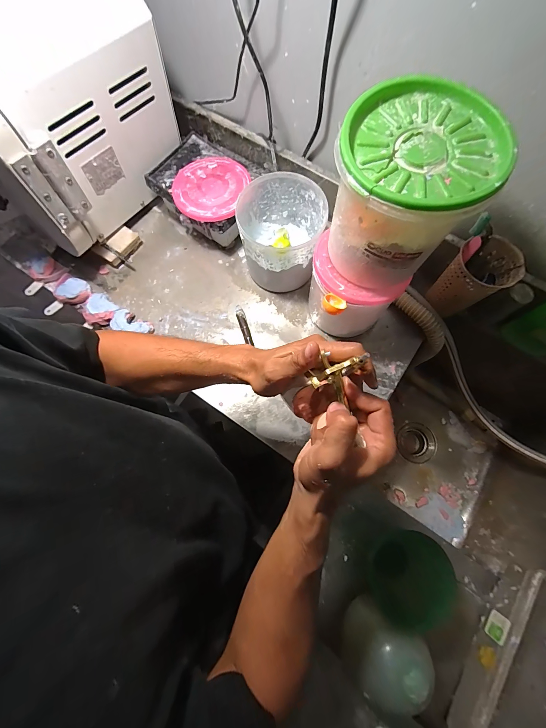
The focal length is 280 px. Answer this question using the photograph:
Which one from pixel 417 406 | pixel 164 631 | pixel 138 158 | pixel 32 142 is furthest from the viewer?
pixel 417 406

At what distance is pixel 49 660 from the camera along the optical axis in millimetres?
147

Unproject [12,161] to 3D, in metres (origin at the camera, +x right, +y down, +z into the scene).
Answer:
(-0.348, -0.270, 0.378)

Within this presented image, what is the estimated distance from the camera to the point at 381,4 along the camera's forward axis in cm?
34.6

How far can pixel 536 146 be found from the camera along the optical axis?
0.375m

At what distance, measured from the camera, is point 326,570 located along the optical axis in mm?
477

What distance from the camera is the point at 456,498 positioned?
76.0 cm

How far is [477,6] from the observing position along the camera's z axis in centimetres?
31.0

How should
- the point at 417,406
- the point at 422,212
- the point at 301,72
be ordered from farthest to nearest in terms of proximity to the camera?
the point at 417,406 → the point at 301,72 → the point at 422,212

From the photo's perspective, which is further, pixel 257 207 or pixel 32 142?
pixel 257 207

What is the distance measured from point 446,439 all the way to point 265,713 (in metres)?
0.751

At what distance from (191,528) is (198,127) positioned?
79.4cm

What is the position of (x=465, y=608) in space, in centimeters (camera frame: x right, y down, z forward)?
(29.6, 37.7, 43.5)

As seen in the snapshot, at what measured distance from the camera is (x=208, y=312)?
23.75 inches

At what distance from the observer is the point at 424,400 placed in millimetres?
831

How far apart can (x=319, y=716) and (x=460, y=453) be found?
2.143 feet

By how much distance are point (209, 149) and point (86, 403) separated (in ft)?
1.954

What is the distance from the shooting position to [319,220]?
1.781ft

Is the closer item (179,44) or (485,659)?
(485,659)

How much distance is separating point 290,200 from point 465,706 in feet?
2.791

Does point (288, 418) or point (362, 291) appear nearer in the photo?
point (362, 291)

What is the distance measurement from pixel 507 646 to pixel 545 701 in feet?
0.362

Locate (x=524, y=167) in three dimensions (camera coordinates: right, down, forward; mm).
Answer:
(356, -278, 399)
